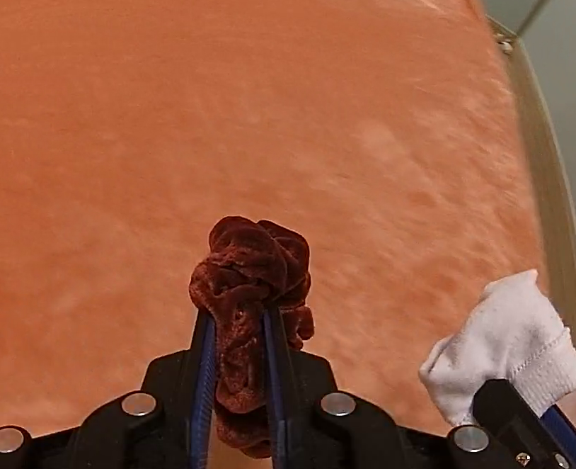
greater camera distance (pixel column 286, row 40, pixel column 117, row 4) ... Pixel column 286, row 40.
nearer item, the dark red velvet scrunchie at pixel column 251, row 271 vs the orange bed at pixel column 23, row 66 ... The dark red velvet scrunchie.
point-to-point distance the dark red velvet scrunchie at pixel column 251, row 271–the orange bed at pixel column 23, row 66 ... 11.9 inches.
spatial distance pixel column 286, row 40 to the white sock at pixel column 498, row 335 ... 14.2 inches.
